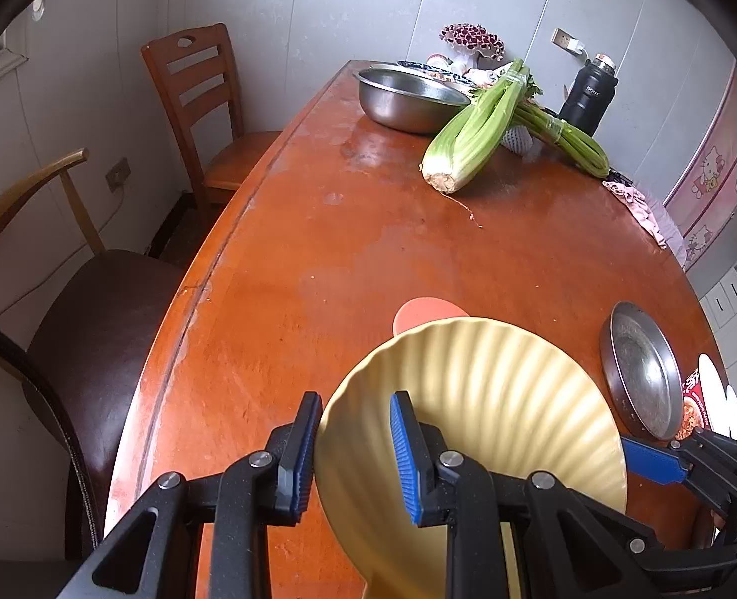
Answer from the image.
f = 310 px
What is the depth value of the wooden table at pixel column 313, row 252? Answer: ~8.2 inches
Estimate depth: the steel basin at pixel column 408, row 100. Answer: ~12.4 inches
Depth of the yellow ribbed bowl at pixel column 483, row 402 from the viewer? Answer: ~5.4 inches
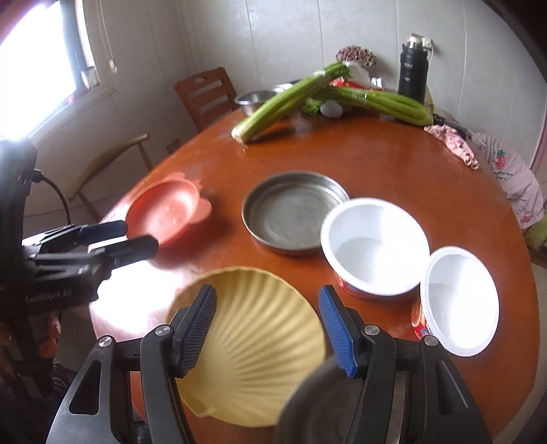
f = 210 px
What is the depth value of the dark bowl at pixel column 315, row 410? Answer: ~4.8 inches
Estimate depth: the yellow shell plate at pixel column 260, row 348. Answer: ~6.8 inches
Depth of the steel pan at pixel column 291, row 212 from the viewer? Answer: ~11.2 inches
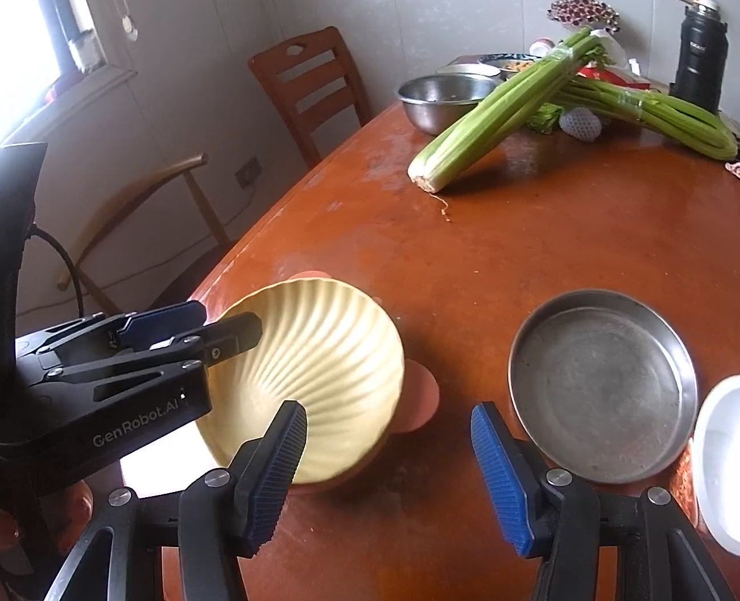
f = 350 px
What is the depth value of the shallow round steel pan at pixel column 600, row 383? Answer: ~7.7 inches
Estimate depth: the spot at pixel column 310, row 323. Answer: ~10.2 inches
Depth of the spot at pixel column 512, row 292 from the viewer? Answer: ~10.3 inches
